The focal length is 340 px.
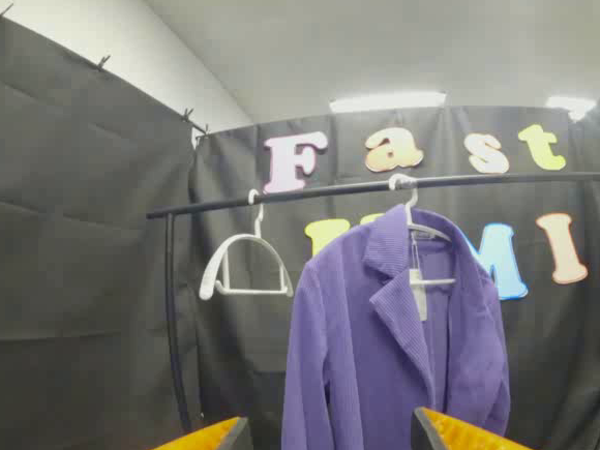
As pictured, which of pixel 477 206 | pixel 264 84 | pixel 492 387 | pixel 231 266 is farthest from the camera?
pixel 264 84

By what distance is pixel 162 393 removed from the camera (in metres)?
0.981

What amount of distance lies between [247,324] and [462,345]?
2.491ft

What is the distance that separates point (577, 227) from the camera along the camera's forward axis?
0.868 meters

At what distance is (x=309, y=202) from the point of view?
4.315ft

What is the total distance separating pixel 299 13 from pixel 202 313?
2.564 metres

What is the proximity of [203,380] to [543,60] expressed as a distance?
10.981ft

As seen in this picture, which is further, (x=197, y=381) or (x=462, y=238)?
(x=197, y=381)

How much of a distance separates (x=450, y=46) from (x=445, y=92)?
2.213 ft

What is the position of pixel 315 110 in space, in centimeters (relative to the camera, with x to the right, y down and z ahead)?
(15.2, -146.0, 349.5)

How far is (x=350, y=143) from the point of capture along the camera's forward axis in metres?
1.395

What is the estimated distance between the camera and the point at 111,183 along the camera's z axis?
108.2 centimetres

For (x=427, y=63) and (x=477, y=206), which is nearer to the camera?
(x=477, y=206)

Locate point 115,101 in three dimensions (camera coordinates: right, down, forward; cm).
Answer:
(-77.8, -60.0, 114.9)

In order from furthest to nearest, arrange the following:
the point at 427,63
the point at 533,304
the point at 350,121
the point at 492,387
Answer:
the point at 427,63 > the point at 350,121 > the point at 533,304 > the point at 492,387

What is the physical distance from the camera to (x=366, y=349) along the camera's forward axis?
413mm

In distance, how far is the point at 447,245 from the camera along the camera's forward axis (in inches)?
21.68

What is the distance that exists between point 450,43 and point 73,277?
9.791 feet

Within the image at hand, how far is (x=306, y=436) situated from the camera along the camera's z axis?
342 millimetres

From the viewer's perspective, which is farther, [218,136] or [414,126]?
[218,136]

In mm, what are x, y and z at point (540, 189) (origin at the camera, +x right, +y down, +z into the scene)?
(885, -169, 988)

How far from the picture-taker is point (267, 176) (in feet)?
4.676

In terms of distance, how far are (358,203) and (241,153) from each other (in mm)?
641
